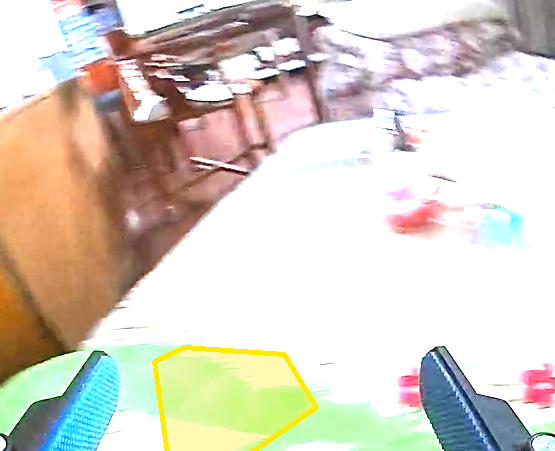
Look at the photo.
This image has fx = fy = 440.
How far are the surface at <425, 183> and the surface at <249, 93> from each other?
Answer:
approx. 145.6 cm
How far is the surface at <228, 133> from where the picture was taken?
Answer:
approx. 273.7 cm
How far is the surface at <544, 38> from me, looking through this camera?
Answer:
approx. 169.2 cm
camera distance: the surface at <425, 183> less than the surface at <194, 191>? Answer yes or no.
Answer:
yes
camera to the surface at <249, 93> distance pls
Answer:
approx. 170.0 cm
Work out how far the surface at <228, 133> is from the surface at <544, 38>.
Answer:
approx. 191.2 cm
